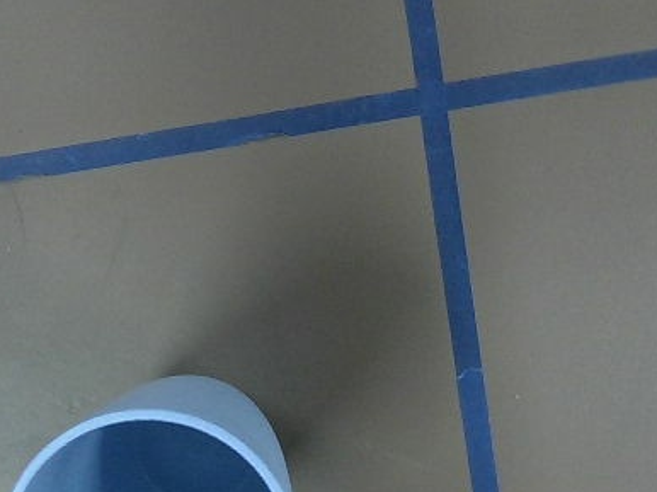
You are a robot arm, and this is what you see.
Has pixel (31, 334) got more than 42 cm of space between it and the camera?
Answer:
No.
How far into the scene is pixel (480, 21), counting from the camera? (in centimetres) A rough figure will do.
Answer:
29
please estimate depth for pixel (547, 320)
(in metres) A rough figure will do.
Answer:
0.30
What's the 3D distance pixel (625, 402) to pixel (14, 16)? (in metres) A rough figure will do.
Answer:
0.27
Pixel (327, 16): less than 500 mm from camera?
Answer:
Yes.
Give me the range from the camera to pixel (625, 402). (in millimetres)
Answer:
301
